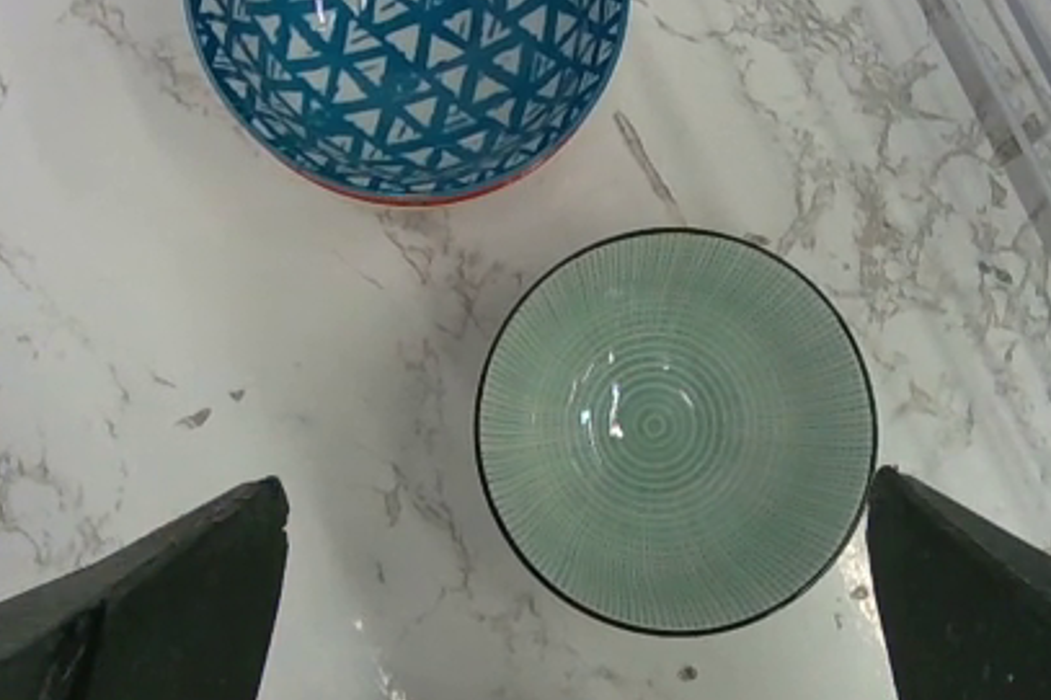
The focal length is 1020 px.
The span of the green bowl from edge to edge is 11.2 centimeters.
